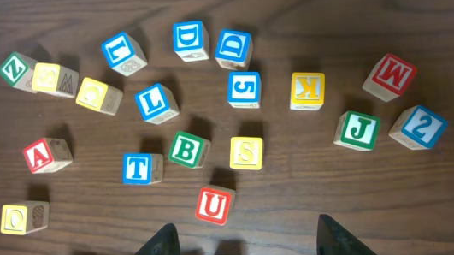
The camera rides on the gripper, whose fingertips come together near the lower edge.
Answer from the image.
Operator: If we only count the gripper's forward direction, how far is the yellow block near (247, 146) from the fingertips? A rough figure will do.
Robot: The yellow block near (247, 146) is 7 inches ahead.
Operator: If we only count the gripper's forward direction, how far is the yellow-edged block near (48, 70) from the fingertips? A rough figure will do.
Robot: The yellow-edged block near (48, 70) is 9 inches ahead.
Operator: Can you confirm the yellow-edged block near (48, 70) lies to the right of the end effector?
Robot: No.
